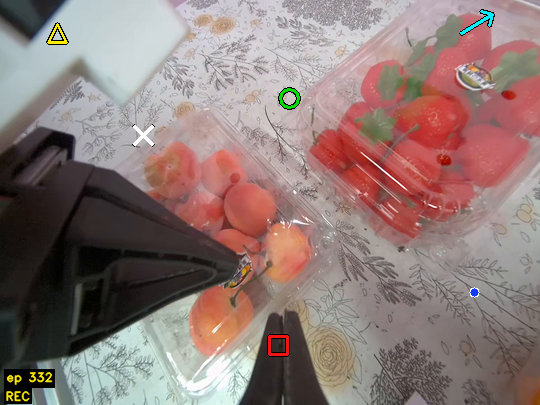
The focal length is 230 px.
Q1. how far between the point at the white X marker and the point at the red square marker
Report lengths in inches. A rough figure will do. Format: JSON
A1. {"estimate_in": 12}

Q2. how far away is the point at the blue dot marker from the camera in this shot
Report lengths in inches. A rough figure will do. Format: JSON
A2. {"estimate_in": 7}

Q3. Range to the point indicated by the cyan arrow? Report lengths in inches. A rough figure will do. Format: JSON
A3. {"estimate_in": 7}

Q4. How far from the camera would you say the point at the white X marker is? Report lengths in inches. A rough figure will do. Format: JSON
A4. {"estimate_in": 12}

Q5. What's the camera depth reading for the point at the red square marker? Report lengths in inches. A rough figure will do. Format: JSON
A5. {"estimate_in": 3}

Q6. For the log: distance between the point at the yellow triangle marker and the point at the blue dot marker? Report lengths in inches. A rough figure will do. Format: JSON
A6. {"estimate_in": 11}

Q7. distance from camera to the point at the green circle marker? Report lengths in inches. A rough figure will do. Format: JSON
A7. {"estimate_in": 11}

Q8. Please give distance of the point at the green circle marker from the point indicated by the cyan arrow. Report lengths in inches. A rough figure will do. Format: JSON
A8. {"estimate_in": 8}

